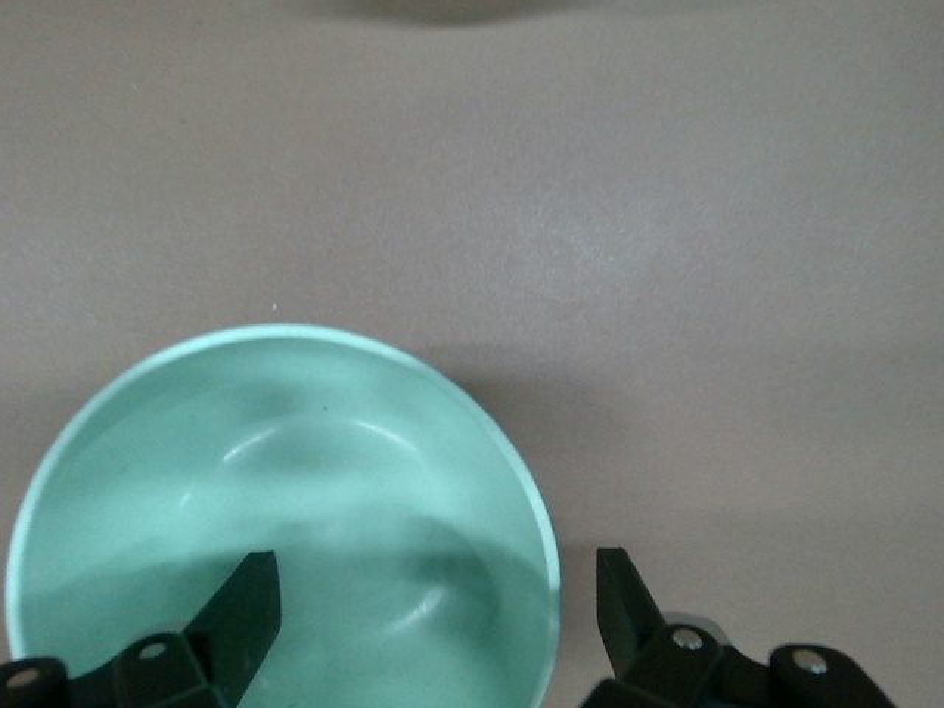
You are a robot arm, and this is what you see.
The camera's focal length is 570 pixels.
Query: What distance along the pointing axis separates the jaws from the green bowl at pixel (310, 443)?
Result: Approximately 0.02 m.
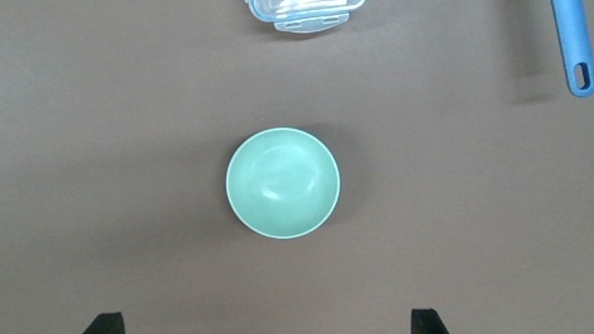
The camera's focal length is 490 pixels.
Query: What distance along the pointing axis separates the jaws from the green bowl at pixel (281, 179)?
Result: Approximately 0.45 m.
